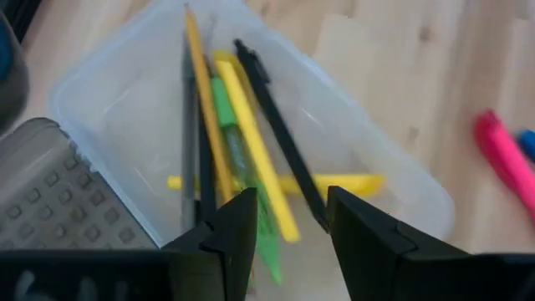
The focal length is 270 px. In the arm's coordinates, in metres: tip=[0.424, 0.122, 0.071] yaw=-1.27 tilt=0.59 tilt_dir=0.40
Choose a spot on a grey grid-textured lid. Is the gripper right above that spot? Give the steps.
Grey grid-textured lid: pixel (50, 201)
Where the gripper would land: (292, 206)
Error right in the image ~ -0.170 m
Error up in the image ~ 0.005 m
Image right, in the arm's axes = (cos(yaw), sin(yaw)) = (cos(-1.27), sin(-1.27)) = (0.296, -0.955)
Image up, in the arm's axes = (-sin(yaw), cos(yaw)) = (0.955, 0.296)
Move = error right * image right + error up * image up = -0.170 * (0.296, -0.955) + 0.005 * (0.955, 0.296) = (-0.046, 0.164) m
New position = tip + move = (0.424, 0.122) + (-0.046, 0.164) = (0.378, 0.286) m
Distance to move = sqrt((-0.046)**2 + 0.164**2) = 0.170 m
Lined up (within 0.02 m)? 0.170 >= 0.02, so no
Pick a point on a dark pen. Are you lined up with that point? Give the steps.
Dark pen: pixel (276, 125)
Where the gripper would land: (292, 206)
Error right in the image ~ -0.010 m
Error up in the image ~ 0.050 m
Image right, in the arm's axes = (cos(yaw), sin(yaw)) = (cos(-1.27), sin(-1.27)) = (0.296, -0.955)
Image up, in the arm's axes = (-sin(yaw), cos(yaw)) = (0.955, 0.296)
Move = error right * image right + error up * image up = -0.010 * (0.296, -0.955) + 0.050 * (0.955, 0.296) = (0.045, 0.024) m
New position = tip + move = (0.424, 0.122) + (0.045, 0.024) = (0.469, 0.146) m
Distance to move = sqrt(0.045**2 + 0.024**2) = 0.051 m
Lined up (within 0.02 m)? 0.051 >= 0.02, so no
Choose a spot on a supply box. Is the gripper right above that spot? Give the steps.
Supply box: pixel (367, 150)
Where the gripper would land: (292, 206)
Error right in the image ~ 0.051 m
Error up in the image ~ 0.037 m
Image right, in the arm's axes = (cos(yaw), sin(yaw)) = (cos(-1.27), sin(-1.27)) = (0.296, -0.955)
Image up, in the arm's axes = (-sin(yaw), cos(yaw)) = (0.955, 0.296)
Move = error right * image right + error up * image up = 0.051 * (0.296, -0.955) + 0.037 * (0.955, 0.296) = (0.050, -0.038) m
New position = tip + move = (0.424, 0.122) + (0.050, -0.038) = (0.474, 0.084) m
Distance to move = sqrt(0.050**2 + (-0.038)**2) = 0.063 m
Lined up (within 0.02 m)? 0.063 >= 0.02, so no
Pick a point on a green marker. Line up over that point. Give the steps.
Green marker: pixel (230, 125)
Where the gripper would land: (292, 206)
Error right in the image ~ -0.038 m
Error up in the image ~ 0.049 m
Image right, in the arm's axes = (cos(yaw), sin(yaw)) = (cos(-1.27), sin(-1.27)) = (0.296, -0.955)
Image up, in the arm's axes = (-sin(yaw), cos(yaw)) = (0.955, 0.296)
Move = error right * image right + error up * image up = -0.038 * (0.296, -0.955) + 0.049 * (0.955, 0.296) = (0.036, 0.051) m
New position = tip + move = (0.424, 0.122) + (0.036, 0.051) = (0.460, 0.173) m
Distance to move = sqrt(0.036**2 + 0.051**2) = 0.062 m
Lined up before moving (within 0.02 m)? 0.062 >= 0.02, so no
